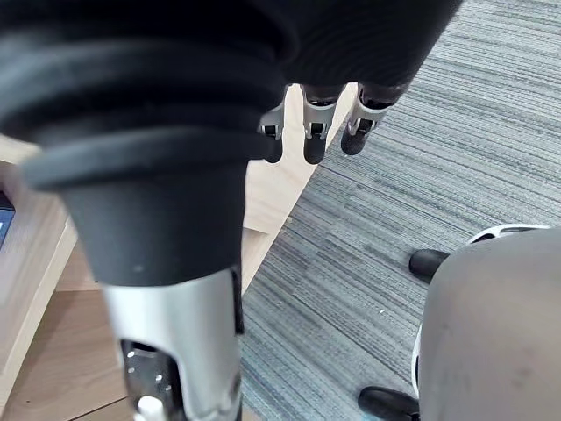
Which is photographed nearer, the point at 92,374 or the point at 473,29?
the point at 92,374

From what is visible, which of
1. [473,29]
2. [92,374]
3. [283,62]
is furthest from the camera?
[473,29]

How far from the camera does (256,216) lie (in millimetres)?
628

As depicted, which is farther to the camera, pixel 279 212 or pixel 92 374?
pixel 279 212

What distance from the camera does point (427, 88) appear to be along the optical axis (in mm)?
613

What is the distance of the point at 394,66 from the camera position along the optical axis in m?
0.078

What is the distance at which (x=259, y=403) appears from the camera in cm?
65.5

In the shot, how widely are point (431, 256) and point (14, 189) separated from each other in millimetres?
713

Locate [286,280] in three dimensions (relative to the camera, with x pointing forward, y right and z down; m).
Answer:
(0.681, 0.034, 0.151)

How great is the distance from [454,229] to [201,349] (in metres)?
0.622

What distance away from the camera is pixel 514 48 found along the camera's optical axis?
1.796 feet

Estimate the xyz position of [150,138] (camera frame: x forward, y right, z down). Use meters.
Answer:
(0.045, -0.021, -0.014)

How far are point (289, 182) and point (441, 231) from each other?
34.8cm

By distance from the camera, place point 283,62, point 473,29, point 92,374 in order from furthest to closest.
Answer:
point 473,29 → point 92,374 → point 283,62

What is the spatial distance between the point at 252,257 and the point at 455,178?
497 millimetres

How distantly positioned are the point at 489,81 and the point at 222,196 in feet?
2.476

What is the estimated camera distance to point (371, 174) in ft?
2.086

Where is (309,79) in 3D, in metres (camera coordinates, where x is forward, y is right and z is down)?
(0.081, 0.011, -0.044)

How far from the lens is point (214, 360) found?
0.206 feet

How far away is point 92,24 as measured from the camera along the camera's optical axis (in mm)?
39

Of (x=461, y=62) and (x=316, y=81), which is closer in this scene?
(x=316, y=81)

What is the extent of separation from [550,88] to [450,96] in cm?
17.7

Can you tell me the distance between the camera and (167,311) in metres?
0.056
